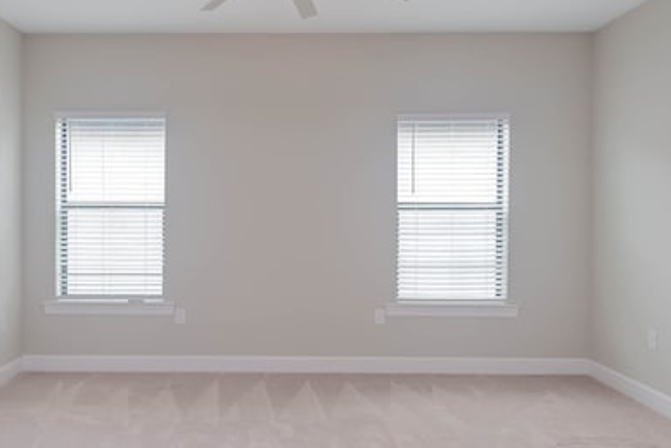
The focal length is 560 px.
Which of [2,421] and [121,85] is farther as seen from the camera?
[121,85]

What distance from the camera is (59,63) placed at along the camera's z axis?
4.30 metres

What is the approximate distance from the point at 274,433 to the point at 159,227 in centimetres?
195

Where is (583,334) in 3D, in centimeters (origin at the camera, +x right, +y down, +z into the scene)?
(196, 87, 466)

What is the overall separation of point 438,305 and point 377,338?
1.79 feet

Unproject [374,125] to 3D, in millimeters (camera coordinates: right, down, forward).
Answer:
(303, -797, 4480)

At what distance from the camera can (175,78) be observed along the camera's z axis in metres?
4.37

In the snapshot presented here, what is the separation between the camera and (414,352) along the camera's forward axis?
457cm

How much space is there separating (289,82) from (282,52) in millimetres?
243

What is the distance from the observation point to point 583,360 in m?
4.64

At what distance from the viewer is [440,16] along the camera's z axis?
13.3ft

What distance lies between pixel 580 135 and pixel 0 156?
4.48 m

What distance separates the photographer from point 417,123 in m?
4.50

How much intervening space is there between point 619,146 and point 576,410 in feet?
6.24

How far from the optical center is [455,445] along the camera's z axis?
10.6 ft

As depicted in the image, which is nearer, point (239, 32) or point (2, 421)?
point (2, 421)

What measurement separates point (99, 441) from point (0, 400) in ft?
3.69

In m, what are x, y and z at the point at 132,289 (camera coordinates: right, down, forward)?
(-1.64, 0.53, 4.42)

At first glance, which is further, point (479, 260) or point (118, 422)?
point (479, 260)

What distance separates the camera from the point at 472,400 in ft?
13.0

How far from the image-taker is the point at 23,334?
4360 mm
